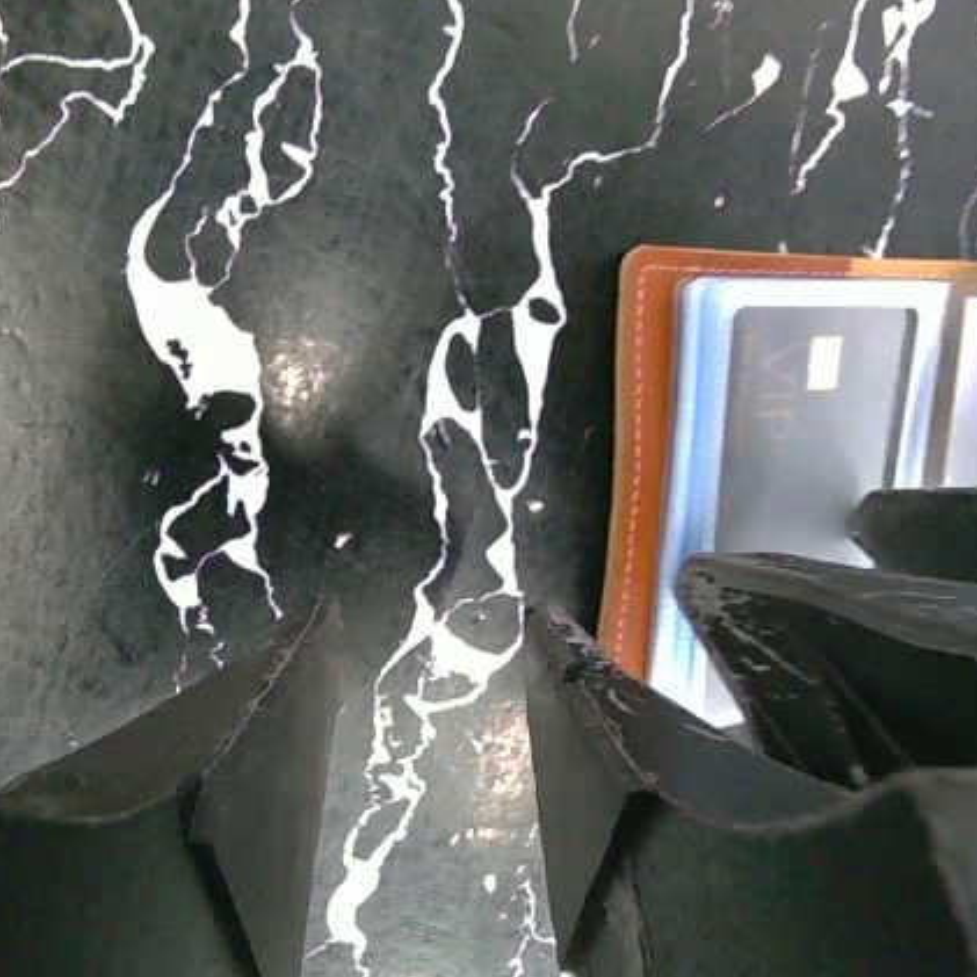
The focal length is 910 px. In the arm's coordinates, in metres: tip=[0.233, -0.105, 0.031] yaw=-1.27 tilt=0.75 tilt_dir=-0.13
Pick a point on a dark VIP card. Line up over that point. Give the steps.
Dark VIP card: at (815, 395)
Spot straight below the gripper: (383, 580)
Offset right in the image ≈ 0.088 m
Offset up in the image ≈ 0.034 m
Image right, in the arm's axes = (cos(yaw), sin(yaw)) = (cos(-1.27), sin(-1.27)) = (0.296, -0.955)
Image up, in the arm's axes = (-sin(yaw), cos(yaw)) = (0.955, 0.296)
Move = offset right × image right + offset up × image up = 0.088 × (0.296, -0.955) + 0.034 × (0.955, 0.296) = (0.059, -0.074) m
New position = tip + move = (0.233, -0.105) + (0.059, -0.074) = (0.292, -0.179) m
Distance to move = √(0.059² + (-0.074)²) = 0.095 m
Lined up before moving (within 0.02 m)? 0.095 ≥ 0.02, so no
